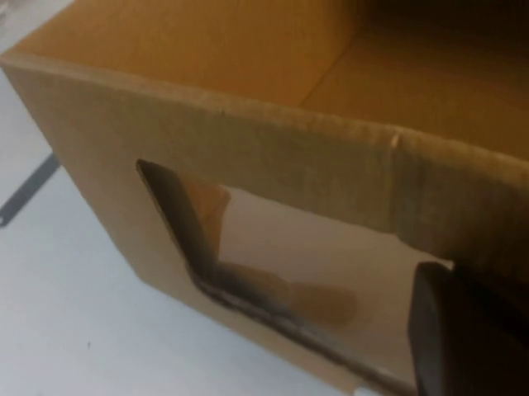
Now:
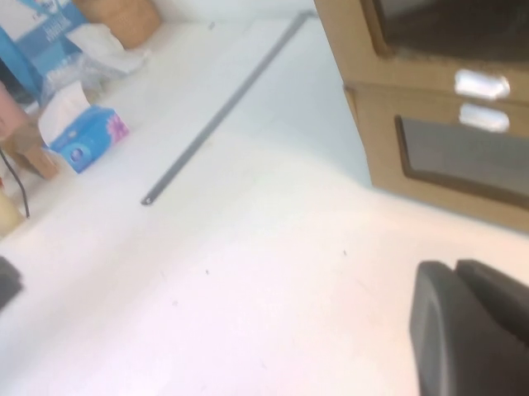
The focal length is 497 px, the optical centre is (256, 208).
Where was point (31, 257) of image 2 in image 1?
out of view
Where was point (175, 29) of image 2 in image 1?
out of view
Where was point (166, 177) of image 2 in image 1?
[27, 188]
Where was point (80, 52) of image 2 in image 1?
out of view
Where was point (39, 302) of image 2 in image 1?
out of view
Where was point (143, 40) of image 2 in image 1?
out of view
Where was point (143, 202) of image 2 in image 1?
out of view
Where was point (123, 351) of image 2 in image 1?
out of view
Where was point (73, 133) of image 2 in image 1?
out of view
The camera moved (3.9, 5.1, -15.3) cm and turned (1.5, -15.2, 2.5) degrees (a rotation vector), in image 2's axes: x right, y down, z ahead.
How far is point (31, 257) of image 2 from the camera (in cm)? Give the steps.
Match in image 1: out of view, so can't triangulate
Depth by eye ≈ 80.1 cm
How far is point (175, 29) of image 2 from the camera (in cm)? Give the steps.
Match in image 1: out of view, so can't triangulate
Depth by eye ≈ 136.7 cm
